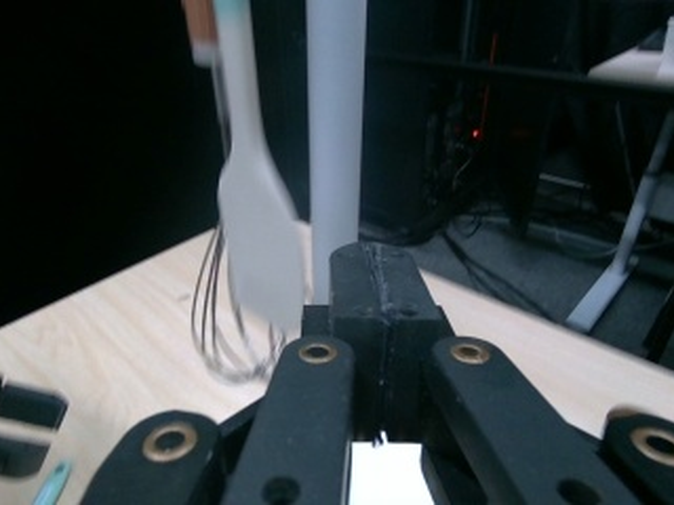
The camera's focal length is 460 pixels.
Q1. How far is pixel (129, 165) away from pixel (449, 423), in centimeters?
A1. Close to 138.4 centimeters.

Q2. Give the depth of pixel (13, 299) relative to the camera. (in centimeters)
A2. The depth is 115.4 centimeters.

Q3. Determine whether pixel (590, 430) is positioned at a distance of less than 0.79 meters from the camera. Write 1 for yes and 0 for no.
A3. 1

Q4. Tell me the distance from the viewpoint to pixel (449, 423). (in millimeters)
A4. 65 millimeters.

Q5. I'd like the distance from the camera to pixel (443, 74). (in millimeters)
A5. Close to 1086 millimeters.

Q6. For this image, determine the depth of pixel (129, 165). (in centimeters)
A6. Looks like 128.0 centimeters.

